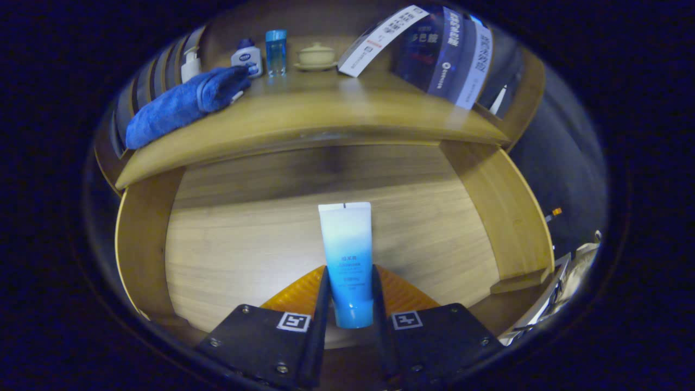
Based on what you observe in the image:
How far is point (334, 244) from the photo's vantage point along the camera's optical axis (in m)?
0.123

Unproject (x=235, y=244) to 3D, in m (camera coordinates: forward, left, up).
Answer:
(0.182, 0.145, -0.059)

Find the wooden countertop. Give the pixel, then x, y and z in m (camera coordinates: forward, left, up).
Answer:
(326, 117), at (0.128, 0.021, 0.080)

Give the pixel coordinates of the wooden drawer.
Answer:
(146,239)

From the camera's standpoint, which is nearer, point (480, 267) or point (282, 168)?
point (480, 267)

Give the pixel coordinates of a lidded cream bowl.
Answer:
[316,56]

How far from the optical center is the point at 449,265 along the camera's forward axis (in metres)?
0.186

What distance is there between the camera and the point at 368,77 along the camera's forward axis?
221 mm

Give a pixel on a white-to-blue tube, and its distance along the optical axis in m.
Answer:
(346, 255), 0.123 m

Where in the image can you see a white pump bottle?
(190, 64)

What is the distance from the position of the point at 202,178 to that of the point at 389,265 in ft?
1.103

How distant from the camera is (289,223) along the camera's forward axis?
0.205 metres

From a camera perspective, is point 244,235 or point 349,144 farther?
point 349,144

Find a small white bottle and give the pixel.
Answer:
(247, 57)

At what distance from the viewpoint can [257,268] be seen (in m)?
0.171

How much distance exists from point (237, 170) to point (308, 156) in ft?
0.399

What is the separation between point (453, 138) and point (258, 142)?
0.570 feet

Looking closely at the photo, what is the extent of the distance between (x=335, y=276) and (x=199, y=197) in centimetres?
26.0

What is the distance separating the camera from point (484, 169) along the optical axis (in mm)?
205

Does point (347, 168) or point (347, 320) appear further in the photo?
point (347, 168)

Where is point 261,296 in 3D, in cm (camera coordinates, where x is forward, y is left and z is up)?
(15.3, 10.0, -11.9)

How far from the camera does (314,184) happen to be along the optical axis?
238mm

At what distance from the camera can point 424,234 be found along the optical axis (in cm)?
20.8
